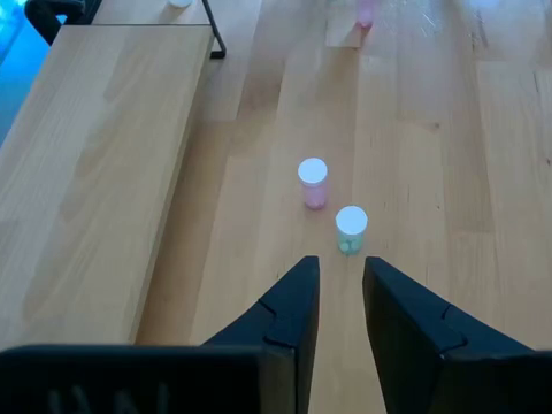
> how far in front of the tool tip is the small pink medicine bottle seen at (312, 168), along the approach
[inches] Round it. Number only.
9
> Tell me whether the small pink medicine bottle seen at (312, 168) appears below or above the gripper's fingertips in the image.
Above.
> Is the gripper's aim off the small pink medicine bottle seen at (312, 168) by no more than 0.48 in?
No.
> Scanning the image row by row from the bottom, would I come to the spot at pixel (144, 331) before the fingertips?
Yes.
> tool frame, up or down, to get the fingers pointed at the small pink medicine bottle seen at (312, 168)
down
